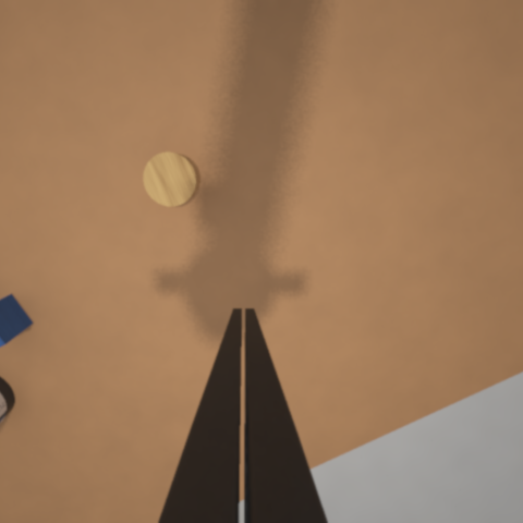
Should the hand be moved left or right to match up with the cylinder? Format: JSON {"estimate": "left"}
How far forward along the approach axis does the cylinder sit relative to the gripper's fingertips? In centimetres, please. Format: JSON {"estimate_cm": 18.5}
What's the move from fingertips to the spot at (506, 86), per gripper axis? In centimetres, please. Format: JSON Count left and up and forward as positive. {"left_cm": -22.8, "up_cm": 9.9, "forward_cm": 23.1}
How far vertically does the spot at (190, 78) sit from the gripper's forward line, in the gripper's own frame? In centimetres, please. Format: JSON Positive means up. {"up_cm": 10.6}
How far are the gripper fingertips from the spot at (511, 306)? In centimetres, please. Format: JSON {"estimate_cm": 37.2}
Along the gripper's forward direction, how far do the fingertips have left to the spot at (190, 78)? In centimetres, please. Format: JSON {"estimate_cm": 22.7}
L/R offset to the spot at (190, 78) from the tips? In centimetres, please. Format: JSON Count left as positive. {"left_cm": 4.9}
